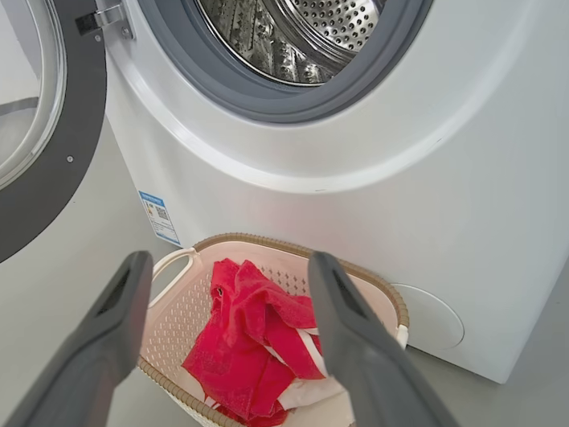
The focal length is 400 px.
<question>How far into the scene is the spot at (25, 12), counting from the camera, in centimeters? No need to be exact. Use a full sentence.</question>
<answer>From the viewpoint of this photo, the spot at (25, 12) is 37 centimeters away.</answer>
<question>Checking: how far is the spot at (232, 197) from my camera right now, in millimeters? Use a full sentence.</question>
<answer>Looking through the camera, the spot at (232, 197) is about 533 millimeters away.</answer>
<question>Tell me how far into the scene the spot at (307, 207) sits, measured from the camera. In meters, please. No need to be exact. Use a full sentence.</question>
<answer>The range from the camera to the spot at (307, 207) is 0.47 meters.</answer>
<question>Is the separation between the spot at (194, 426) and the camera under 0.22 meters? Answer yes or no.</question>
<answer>no</answer>
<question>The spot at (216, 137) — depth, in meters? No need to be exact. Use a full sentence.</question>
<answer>From where the picture was taken, the spot at (216, 137) is about 0.50 meters away.</answer>
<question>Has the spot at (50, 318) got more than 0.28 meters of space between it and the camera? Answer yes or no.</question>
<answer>yes</answer>
